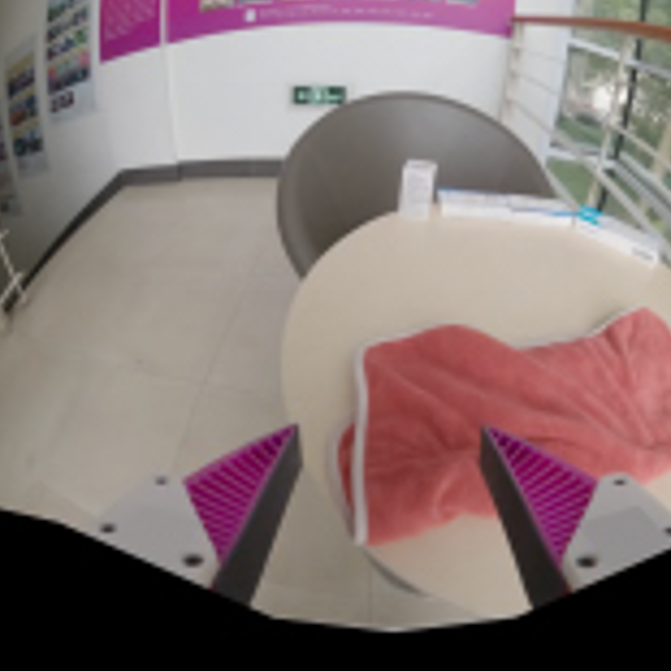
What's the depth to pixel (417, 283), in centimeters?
41.4 cm

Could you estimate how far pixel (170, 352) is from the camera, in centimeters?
137.0 cm

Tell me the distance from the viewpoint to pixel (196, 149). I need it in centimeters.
233.4 cm

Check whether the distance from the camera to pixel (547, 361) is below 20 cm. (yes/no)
no

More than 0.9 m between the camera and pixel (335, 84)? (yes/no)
yes

